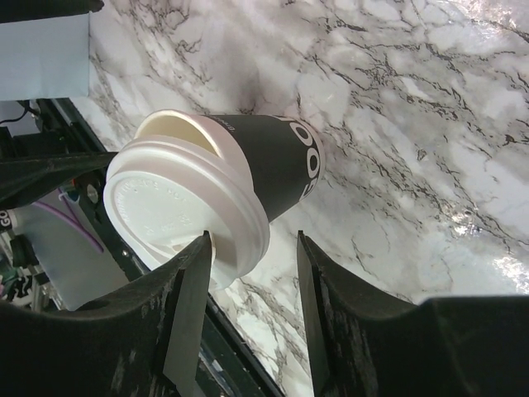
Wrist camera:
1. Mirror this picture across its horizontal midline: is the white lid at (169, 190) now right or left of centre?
left
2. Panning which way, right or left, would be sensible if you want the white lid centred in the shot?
left
